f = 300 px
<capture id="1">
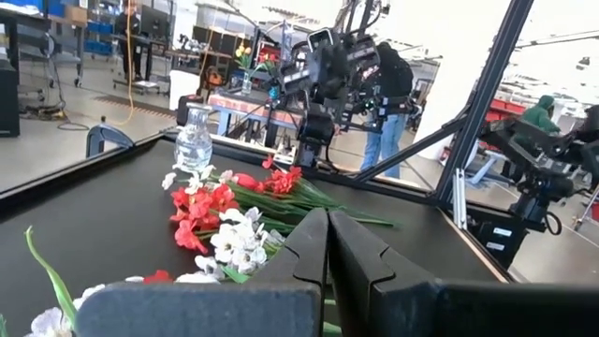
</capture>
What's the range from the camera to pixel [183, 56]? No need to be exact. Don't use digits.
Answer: Four thousand four hundred four millimetres
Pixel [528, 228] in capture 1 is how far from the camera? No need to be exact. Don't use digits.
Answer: Seven hundred eighty-six millimetres
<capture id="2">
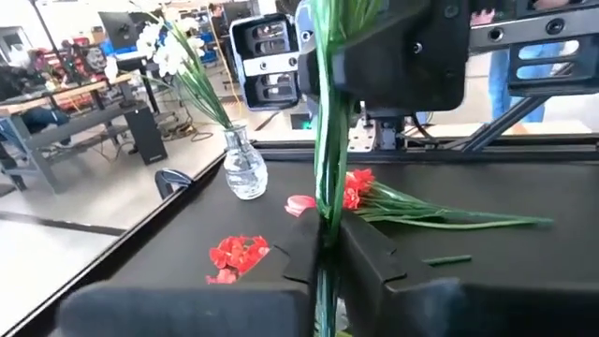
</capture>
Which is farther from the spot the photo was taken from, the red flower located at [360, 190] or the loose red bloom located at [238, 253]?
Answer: The red flower
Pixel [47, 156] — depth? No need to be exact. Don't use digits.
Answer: Three thousand one hundred eight millimetres
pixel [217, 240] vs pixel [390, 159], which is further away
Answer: Pixel [390, 159]
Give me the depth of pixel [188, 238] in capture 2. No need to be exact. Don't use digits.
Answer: Four hundred sixty-three millimetres
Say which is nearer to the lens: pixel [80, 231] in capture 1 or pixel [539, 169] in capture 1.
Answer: Pixel [80, 231] in capture 1
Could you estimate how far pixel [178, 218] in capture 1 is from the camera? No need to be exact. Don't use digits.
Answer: Four hundred twenty-seven millimetres
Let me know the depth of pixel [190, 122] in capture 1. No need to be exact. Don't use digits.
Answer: Five hundred ninety-nine millimetres
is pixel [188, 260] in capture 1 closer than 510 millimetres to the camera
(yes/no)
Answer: Yes
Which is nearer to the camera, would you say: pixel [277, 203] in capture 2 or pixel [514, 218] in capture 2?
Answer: Pixel [514, 218] in capture 2
